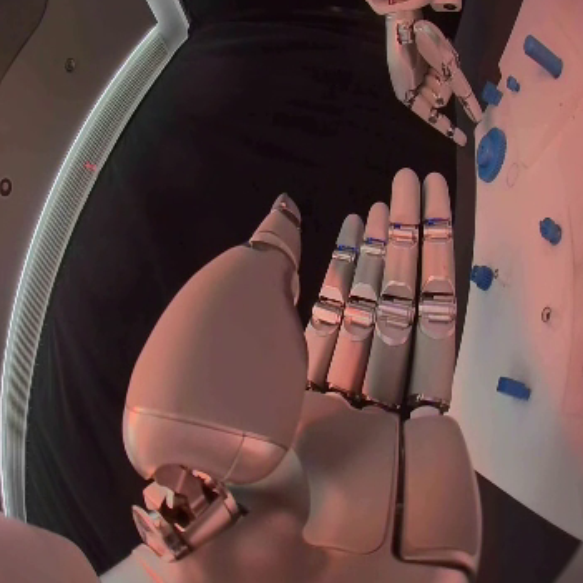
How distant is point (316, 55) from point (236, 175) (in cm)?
57.2

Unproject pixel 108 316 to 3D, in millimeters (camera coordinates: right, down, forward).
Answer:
(-699, 97, 695)

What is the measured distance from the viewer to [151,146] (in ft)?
2.672

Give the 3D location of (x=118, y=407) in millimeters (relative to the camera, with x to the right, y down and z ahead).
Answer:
(-603, 352, 625)

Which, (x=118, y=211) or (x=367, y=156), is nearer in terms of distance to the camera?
(x=367, y=156)

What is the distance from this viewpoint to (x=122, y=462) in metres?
0.587

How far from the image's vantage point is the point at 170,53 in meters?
0.956

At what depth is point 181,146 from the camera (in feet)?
2.532

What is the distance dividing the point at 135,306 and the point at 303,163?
696 mm

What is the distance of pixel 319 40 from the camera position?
2.466 ft

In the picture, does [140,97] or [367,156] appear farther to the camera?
[140,97]

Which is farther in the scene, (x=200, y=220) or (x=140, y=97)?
(x=140, y=97)

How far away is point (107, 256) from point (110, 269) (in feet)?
0.216

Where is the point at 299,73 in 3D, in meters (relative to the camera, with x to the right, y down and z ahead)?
(0.042, -0.695, 0.731)

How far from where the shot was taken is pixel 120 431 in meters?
0.608

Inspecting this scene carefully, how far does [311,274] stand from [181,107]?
89.3 cm

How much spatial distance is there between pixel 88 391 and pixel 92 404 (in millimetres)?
48

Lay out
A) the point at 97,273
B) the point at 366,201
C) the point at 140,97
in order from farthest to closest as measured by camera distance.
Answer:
the point at 140,97 > the point at 97,273 > the point at 366,201

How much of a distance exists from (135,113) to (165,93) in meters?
0.218

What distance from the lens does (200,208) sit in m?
0.697

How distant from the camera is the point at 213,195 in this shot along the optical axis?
696 mm

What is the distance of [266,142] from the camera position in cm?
69.6

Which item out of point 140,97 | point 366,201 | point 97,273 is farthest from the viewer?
point 140,97
